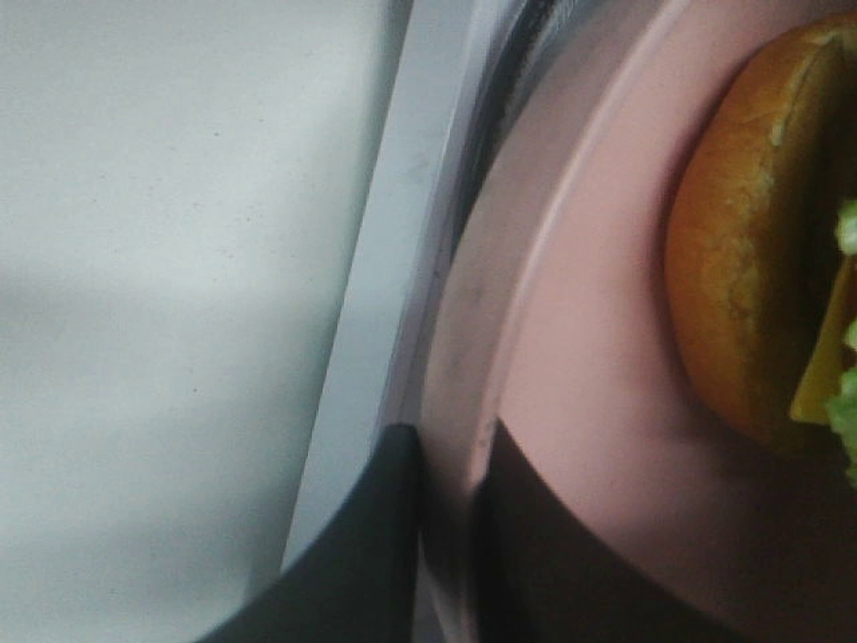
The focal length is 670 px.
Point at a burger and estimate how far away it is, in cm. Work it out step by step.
Position in the image: (743, 268)
Opposite edges: (759, 51), (759, 442)
Size in pixels = 442 - 51 = 391 px
True size ~ 8.4 cm
Distance = focal length * true size / size in pixels = 670 * 8.4 / 391 = 14.4 cm
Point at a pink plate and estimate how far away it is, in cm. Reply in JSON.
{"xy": [589, 336], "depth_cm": 14.3}
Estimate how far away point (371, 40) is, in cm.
19.4
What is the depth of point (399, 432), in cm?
11.1
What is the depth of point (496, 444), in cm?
10.0
